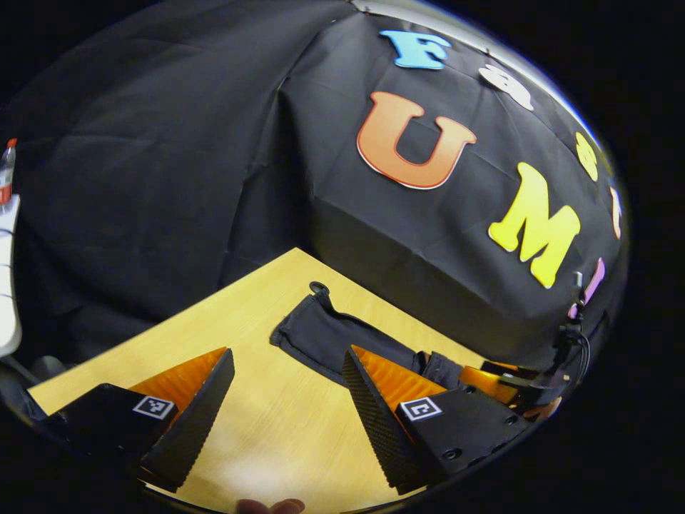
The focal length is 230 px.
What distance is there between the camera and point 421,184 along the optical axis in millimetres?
546

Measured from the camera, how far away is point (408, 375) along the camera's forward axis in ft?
0.347

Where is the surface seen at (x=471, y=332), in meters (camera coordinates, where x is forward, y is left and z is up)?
(0.627, -0.435, -0.267)

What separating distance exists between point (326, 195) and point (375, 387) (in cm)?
56.8

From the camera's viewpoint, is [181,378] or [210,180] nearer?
[181,378]

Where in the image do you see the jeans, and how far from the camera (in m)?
[318, 335], 0.385 m

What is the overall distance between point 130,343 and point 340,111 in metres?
0.737

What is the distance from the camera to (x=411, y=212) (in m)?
0.570

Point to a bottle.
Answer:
[5, 174]

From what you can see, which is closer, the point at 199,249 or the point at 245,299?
the point at 245,299

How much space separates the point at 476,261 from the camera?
1.877 feet

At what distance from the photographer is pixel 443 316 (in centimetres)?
64.3

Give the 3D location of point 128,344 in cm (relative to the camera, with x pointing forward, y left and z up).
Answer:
(17.6, 27.0, -13.3)

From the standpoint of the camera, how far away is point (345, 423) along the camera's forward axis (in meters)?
0.245

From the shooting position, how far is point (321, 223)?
2.060ft

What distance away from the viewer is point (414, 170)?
1.767 feet

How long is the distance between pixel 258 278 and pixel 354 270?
11.45 inches

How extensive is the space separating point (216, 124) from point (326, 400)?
28.03 inches

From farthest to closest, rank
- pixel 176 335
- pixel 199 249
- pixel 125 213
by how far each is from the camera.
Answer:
pixel 199 249
pixel 125 213
pixel 176 335
